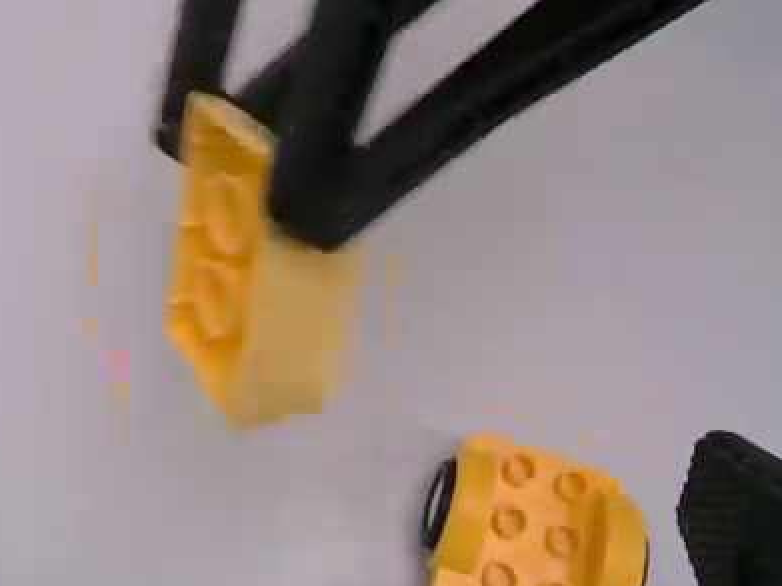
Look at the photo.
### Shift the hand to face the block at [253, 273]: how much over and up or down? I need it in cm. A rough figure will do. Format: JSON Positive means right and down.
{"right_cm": -1, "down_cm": -1}

